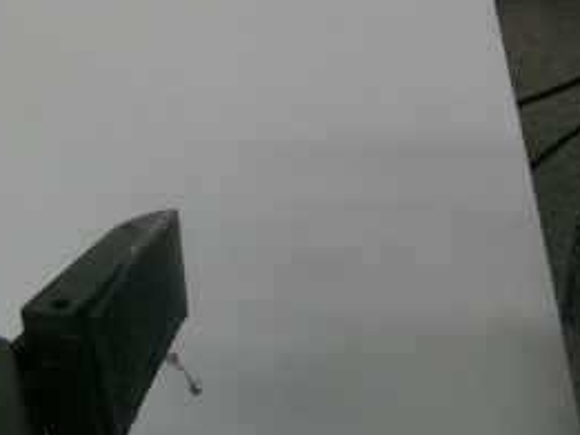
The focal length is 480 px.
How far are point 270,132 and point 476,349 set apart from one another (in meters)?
0.10

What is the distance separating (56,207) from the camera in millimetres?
166

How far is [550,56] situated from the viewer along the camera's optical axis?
1.05 metres

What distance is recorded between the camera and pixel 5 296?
0.495 feet

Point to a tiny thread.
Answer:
(187, 376)

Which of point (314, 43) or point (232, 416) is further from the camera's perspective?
point (314, 43)

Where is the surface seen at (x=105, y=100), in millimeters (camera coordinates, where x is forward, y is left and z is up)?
(191, 70, 45)

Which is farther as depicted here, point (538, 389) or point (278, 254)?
point (278, 254)

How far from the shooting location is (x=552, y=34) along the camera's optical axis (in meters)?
1.09

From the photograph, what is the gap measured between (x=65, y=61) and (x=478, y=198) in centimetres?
17.7

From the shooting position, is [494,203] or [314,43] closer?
[494,203]

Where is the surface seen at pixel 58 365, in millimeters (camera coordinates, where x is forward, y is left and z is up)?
(68, 31, -20)

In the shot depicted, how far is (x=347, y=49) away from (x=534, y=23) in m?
1.18

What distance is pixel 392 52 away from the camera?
6.91 inches

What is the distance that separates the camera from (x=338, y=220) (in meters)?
0.14

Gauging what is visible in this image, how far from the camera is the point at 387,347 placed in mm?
123

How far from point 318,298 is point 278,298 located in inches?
0.43

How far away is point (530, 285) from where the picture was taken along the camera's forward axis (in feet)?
0.40
